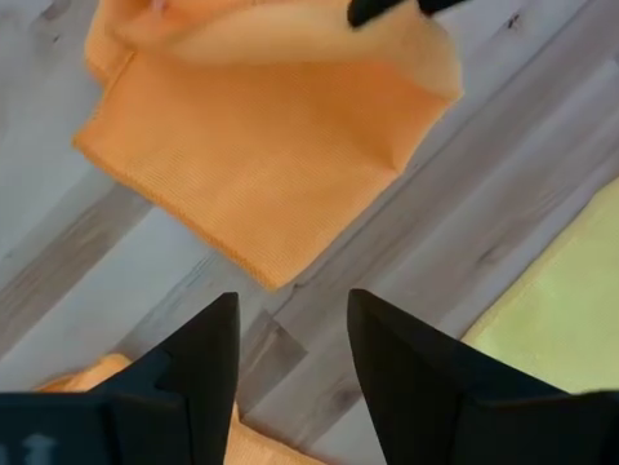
Q1. In this photo, which way must the towel seen at (250, 444) travel vertically to reach the cloth seen at (270, 107): up or down?
A1. Up.

Q2. Are the jaws located right of the towel seen at (250, 444) in this frame?
A2. Yes.

